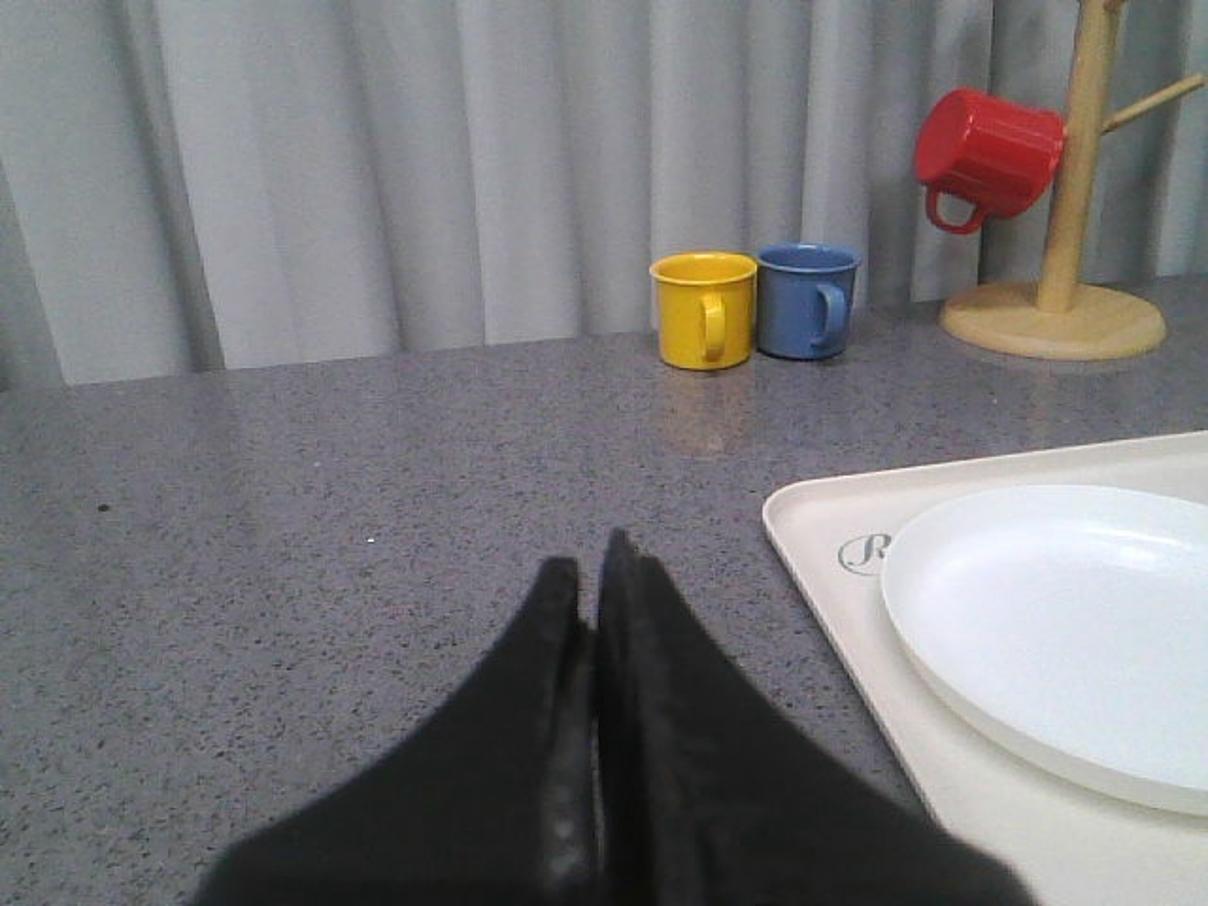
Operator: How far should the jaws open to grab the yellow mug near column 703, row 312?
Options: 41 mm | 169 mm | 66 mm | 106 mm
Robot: 66 mm
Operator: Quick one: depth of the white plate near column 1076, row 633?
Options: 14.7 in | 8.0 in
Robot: 14.7 in
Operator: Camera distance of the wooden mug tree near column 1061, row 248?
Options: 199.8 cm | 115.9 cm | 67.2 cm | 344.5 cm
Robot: 67.2 cm
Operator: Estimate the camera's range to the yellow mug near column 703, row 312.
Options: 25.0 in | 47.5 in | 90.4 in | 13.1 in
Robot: 25.0 in
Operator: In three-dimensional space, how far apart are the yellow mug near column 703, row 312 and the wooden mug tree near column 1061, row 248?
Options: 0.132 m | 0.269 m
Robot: 0.269 m
